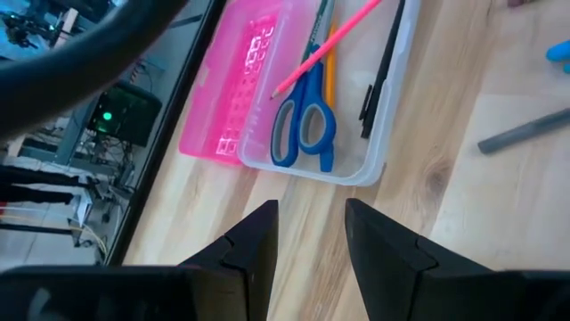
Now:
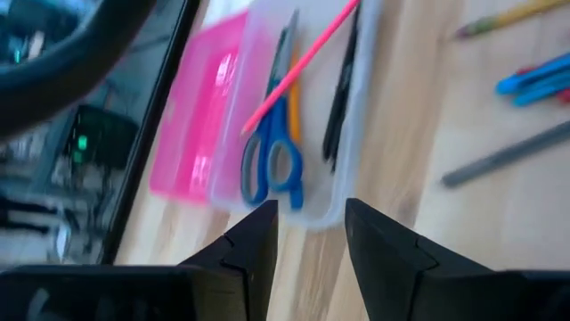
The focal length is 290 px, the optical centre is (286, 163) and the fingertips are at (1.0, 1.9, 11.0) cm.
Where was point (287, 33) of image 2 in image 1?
[328, 0]
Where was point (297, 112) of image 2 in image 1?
[333, 77]
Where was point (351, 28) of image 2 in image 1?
out of view
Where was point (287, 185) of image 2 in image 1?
[318, 147]
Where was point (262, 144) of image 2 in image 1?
[295, 108]
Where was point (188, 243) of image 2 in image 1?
[213, 203]
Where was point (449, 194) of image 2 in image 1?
[485, 160]
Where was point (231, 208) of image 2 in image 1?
[260, 168]
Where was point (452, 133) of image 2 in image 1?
[494, 99]
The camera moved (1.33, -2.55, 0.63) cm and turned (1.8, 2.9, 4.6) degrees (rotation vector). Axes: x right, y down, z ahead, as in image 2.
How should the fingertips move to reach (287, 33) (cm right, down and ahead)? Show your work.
In image 1: (328, 0)
Lens distortion: small
Corrected for the turn = (328, 0) rotated by (-1.8, -2.9, -4.6) degrees = (300, 10)
Disparity in y = 10 - 33 = -23 px
Pixels from centre = 10 - 163 = -153 px
Depth = (focal length · move down - pixels from centre · move ahead) / disparity = (290 · (-2.55) - (-153) · 0.63) / (-23) = (-739.5 - (-96.39)) / (-23) = -643.11 / (-23) = 28.0 cm
Right of the camera ≈ 0.0 cm
Down from the camera ≈ -12.7 cm
From the fingertips = (right, down, depth) - fingertips = (0.0, -12.7, 28.0) - (1.0, 1.9, 11.0) = (-1.0, -14.6, 17.0) cm
Between the fingers? no
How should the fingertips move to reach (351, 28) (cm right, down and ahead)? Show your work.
In image 1: out of view, so can't triangulate
Depth ≈ 24.6 cm
Right of the camera = (x - centre x) · depth / focal length = (351 - 286) · 24.6 / 290 = 5.5 cm
Down from the camera = (y - centre y) · depth / focal length = (28 - 163) · 24.6 / 290 = -11.5 cm
From the fingertips = (right, down, depth) - fingertips = (5.5, -11.5, 24.6) - (1.0, 1.9, 11.0) = (4.5, -13.4, 13.6) cm
Between the fingers? no
